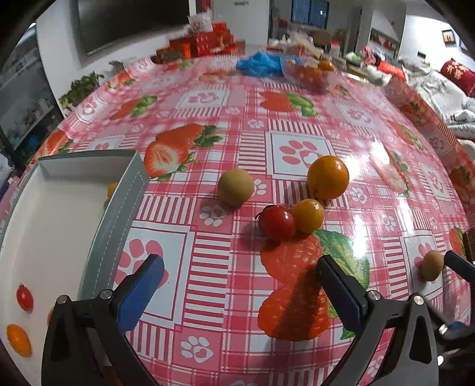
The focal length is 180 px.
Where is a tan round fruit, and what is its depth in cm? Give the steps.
Location: (235, 187)
Endpoints: (226, 204), (244, 170)
Apparent size = √((244 − 226)² + (204 − 170)²) = 38 px
Actual size ≈ 2.7 cm
Distance = focal length × actual size ÷ apparent size = 180 × 2.7 ÷ 38 = 12.8 cm
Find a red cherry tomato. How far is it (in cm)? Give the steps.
Location: (278, 223)
Endpoints: (273, 204), (279, 241)
Apparent size = √((279 − 273)² + (241 − 204)²) = 37 px
Actual size ≈ 2.4 cm
Distance = focal length × actual size ÷ apparent size = 180 × 2.4 ÷ 37 = 11.7 cm
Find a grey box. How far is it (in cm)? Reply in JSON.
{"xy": [128, 202], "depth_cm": 12.0}
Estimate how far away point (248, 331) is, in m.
0.090
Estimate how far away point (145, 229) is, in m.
0.127
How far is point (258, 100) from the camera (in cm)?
24.0
